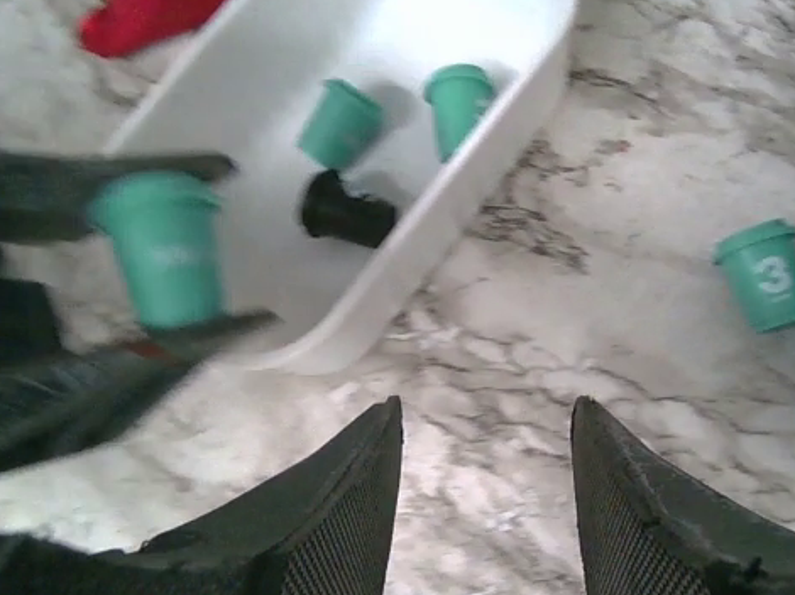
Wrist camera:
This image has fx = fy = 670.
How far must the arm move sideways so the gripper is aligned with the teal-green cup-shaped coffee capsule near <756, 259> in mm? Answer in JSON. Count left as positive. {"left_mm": -113}
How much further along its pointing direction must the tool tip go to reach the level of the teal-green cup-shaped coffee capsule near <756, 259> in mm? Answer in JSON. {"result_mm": 119}
